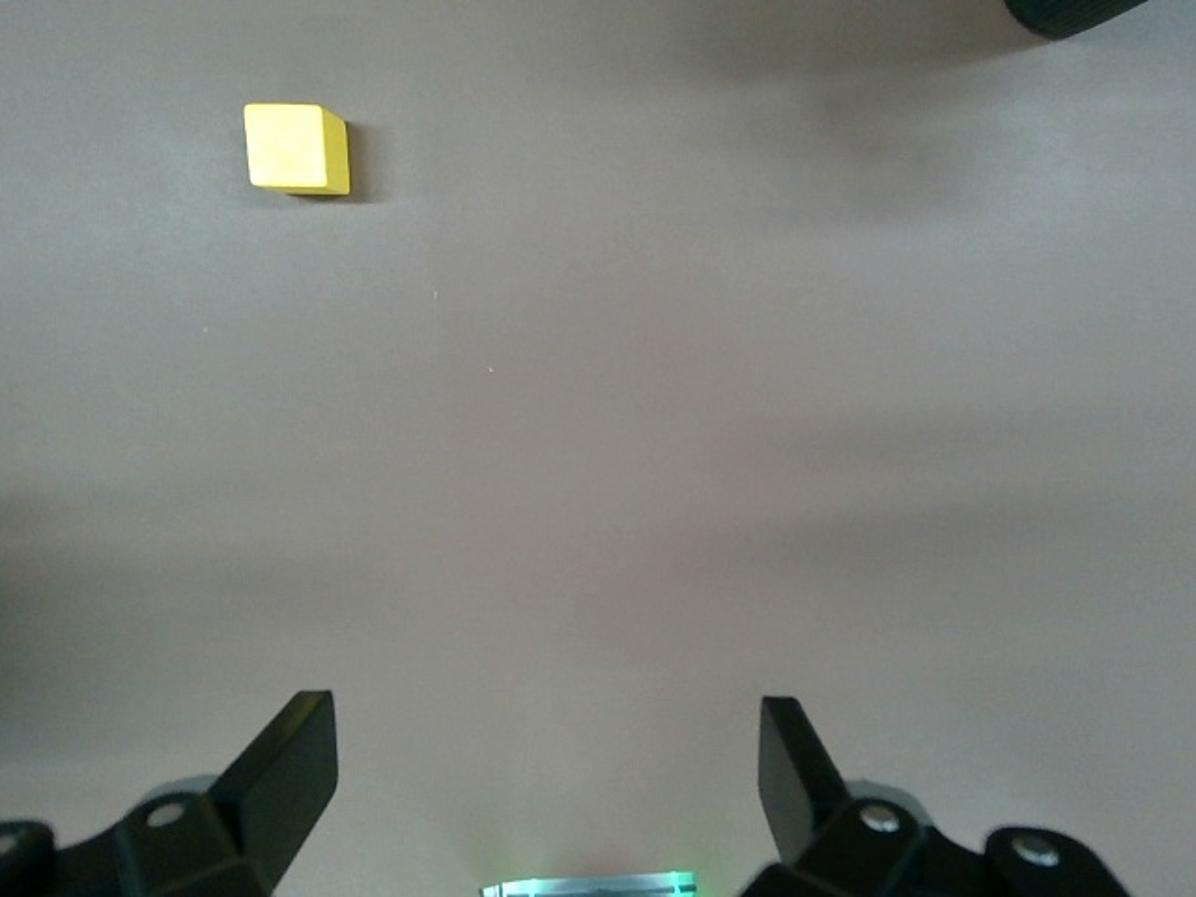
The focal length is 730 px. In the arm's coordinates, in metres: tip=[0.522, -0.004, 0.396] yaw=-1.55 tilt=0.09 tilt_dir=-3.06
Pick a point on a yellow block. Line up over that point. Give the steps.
Yellow block: at (296, 141)
Going straight down, the gripper lands at: (579, 421)
Gap right in the picture ≈ -0.175 m
Gap up in the picture ≈ 0.194 m
Picture right, in the arm's axes = (cos(yaw), sin(yaw)) = (cos(-1.55), sin(-1.55)) = (0.021, -1.000)
Picture up, in the arm's axes = (-sin(yaw), cos(yaw)) = (1.000, 0.021)
Move = gap right × picture right + gap up × picture up = -0.175 × (0.021, -1.000) + 0.194 × (1.000, 0.021) = (0.190, 0.179) m
New position = tip + move = (0.522, -0.004) + (0.190, 0.179) = (0.712, 0.175) m
Distance to move = √(0.190² + 0.179²) = 0.261 m
Lined up before the move (within 0.02 m)? 0.261 ≥ 0.02, so no
